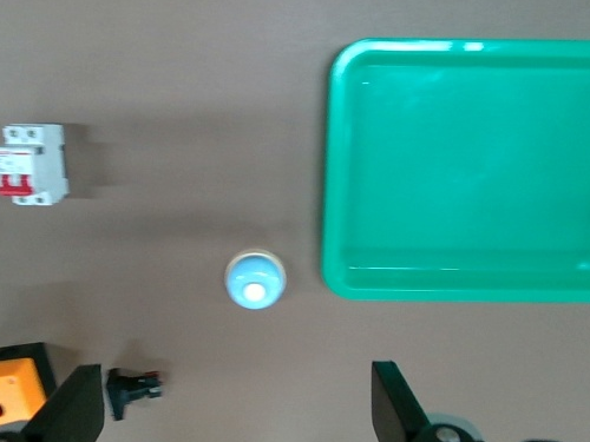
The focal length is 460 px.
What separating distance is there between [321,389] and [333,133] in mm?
313

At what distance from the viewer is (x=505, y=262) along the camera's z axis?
0.523 meters

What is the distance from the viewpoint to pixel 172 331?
20.94 inches

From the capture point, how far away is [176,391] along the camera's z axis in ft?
1.829

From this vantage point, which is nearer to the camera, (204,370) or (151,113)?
(151,113)

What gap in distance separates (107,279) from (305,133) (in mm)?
275

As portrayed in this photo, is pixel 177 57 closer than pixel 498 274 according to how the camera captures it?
Yes

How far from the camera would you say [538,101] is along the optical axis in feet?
1.541

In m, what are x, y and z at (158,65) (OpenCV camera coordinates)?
(-0.135, -0.154, 0.439)

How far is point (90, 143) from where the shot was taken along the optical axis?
459mm

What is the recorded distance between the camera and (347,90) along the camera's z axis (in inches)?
17.35

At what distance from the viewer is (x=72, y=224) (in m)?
0.485

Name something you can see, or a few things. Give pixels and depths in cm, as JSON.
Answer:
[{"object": "green tray", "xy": [484, 287], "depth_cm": 50.7}, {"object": "circuit breaker", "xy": [31, 162], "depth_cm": 39.9}]

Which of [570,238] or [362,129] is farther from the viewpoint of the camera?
[570,238]

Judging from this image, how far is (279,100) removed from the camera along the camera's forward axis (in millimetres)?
456

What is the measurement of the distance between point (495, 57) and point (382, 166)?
5.73 inches

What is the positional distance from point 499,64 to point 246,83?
248 mm

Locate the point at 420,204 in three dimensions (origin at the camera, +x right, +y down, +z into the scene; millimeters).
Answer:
(134, -18, 497)
